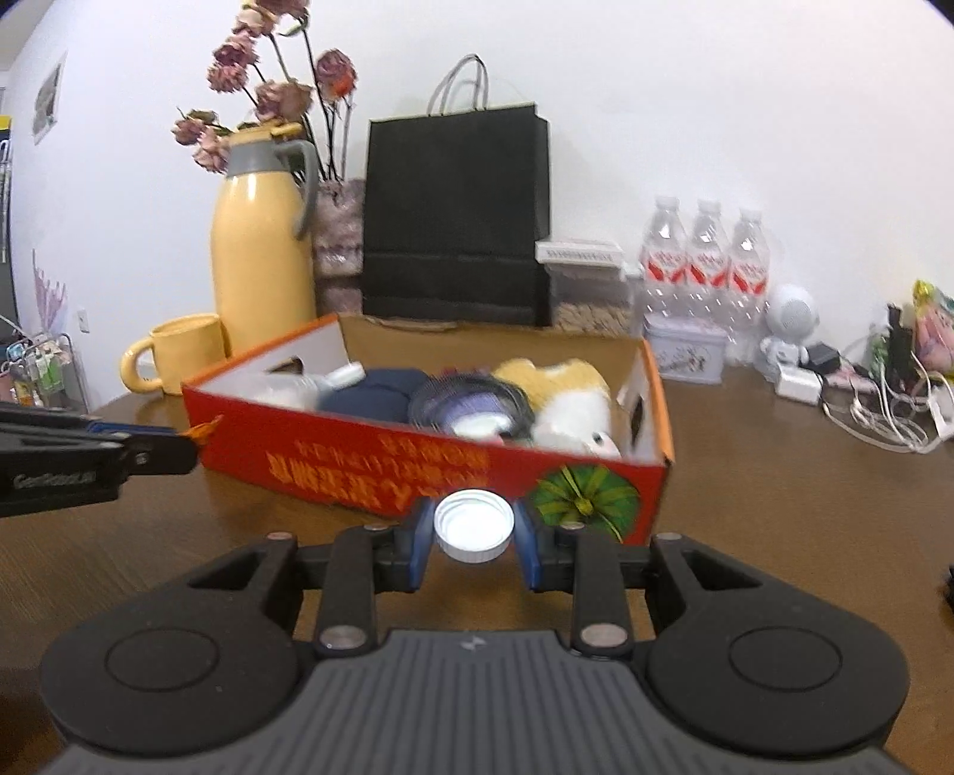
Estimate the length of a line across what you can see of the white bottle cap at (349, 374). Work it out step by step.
Physical size ≈ 3.1 cm
Endpoints: (328, 385), (363, 368)
Size in pixels = sqrt((363 - 328)^2 + (385 - 368)^2) = 39 px
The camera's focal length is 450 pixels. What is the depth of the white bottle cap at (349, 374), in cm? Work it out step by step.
Distance from the camera = focal length * physical size / size in pixels = 450 * 3.1 / 39 = 35.8 cm
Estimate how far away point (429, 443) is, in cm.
22.2
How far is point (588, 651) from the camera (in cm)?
5.3
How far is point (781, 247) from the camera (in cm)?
50.6
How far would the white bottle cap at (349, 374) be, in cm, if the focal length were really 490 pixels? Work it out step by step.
Distance from the camera = focal length * physical size / size in pixels = 490 * 3.1 / 39 = 38.9 cm
